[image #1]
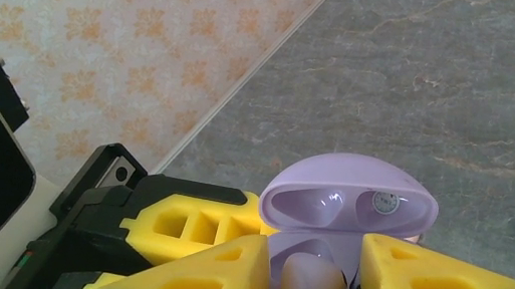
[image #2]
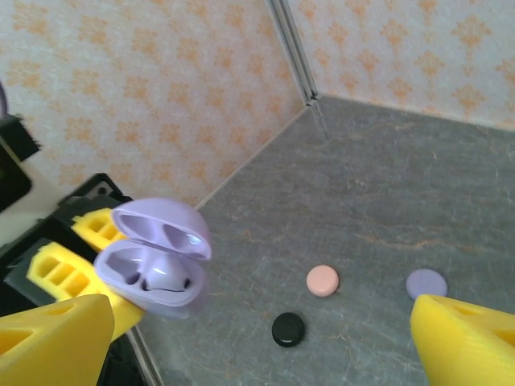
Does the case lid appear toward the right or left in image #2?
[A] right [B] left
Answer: [B] left
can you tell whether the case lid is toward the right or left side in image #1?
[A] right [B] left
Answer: [A] right
